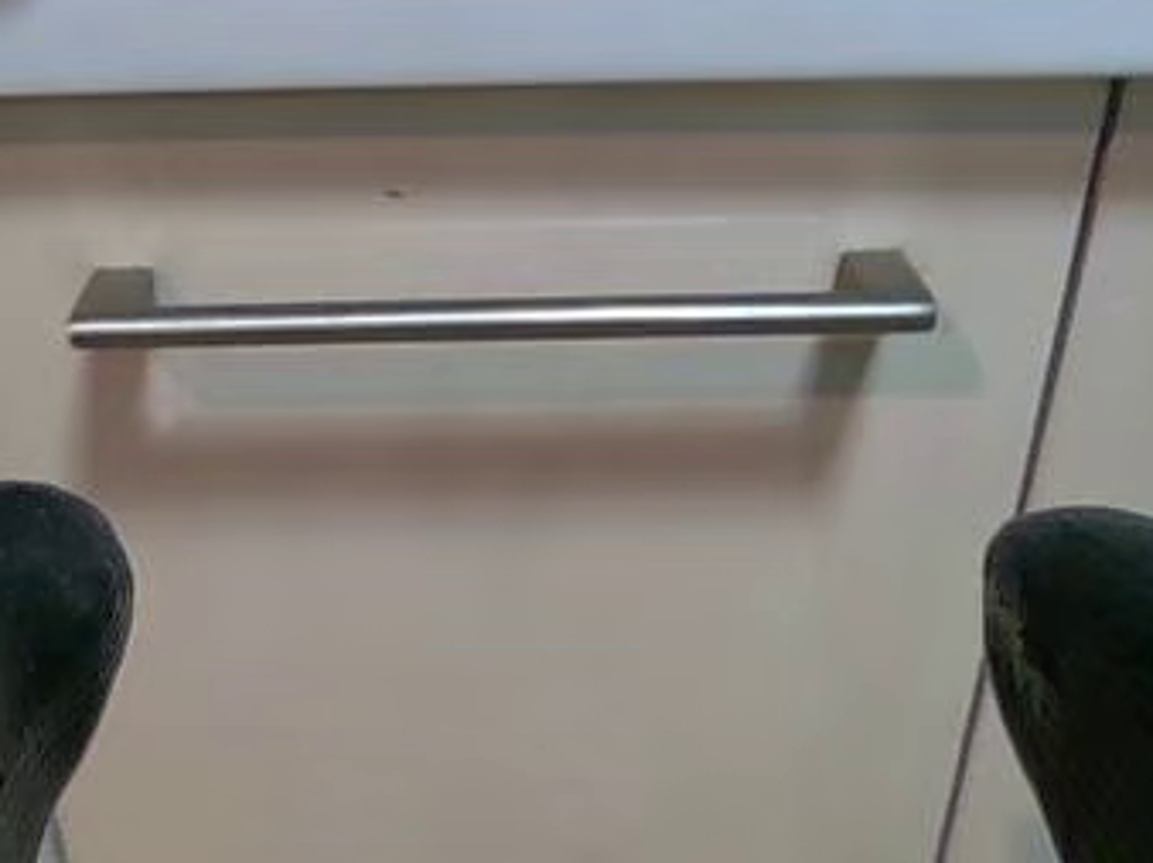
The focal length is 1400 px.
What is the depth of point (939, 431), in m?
0.37
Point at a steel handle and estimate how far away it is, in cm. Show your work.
Location: (496, 322)
Opposite edges: (72, 307), (928, 292)
Apparent span = √((928 - 72)² + (307 - 292)²) = 856 px
True span ≈ 20.1 cm
Distance = focal length · true span / apparent span = 1400 · 20.1 / 856 = 32.9 cm
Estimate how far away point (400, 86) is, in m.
0.30
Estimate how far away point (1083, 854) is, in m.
0.09
